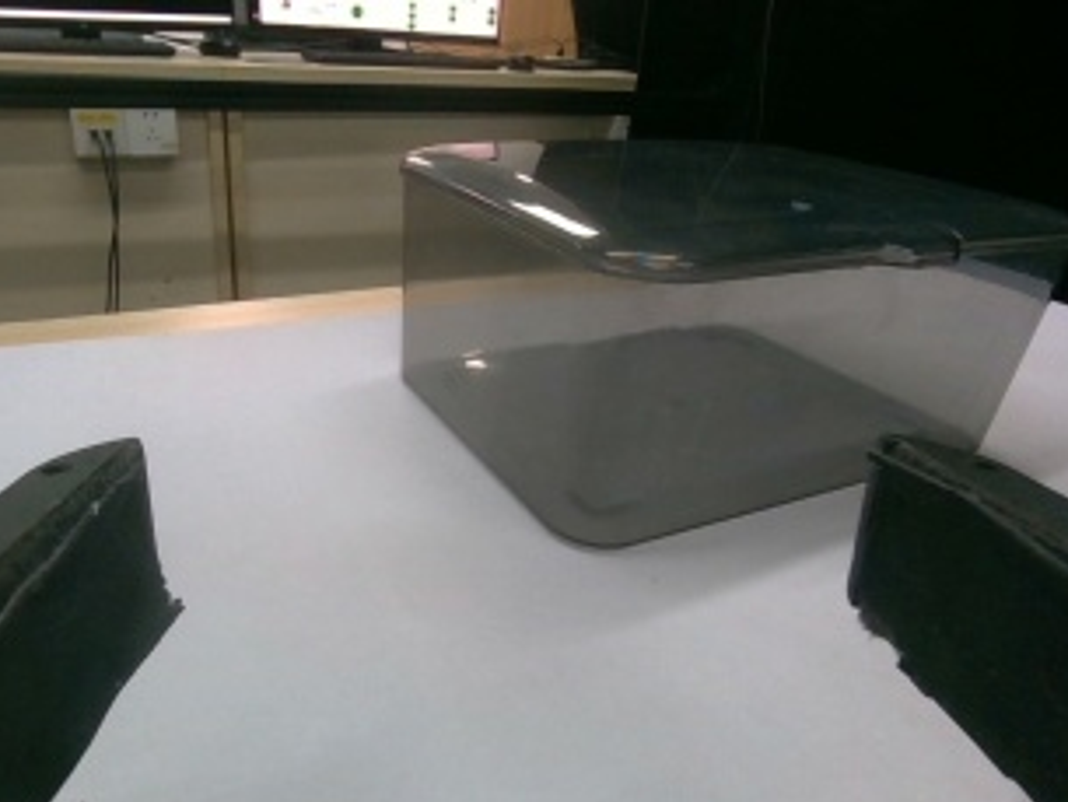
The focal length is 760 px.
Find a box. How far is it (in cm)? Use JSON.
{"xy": [716, 330], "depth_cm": 22.5}
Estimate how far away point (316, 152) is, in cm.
149.4
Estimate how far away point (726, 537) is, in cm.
26.6
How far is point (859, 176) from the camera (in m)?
0.32
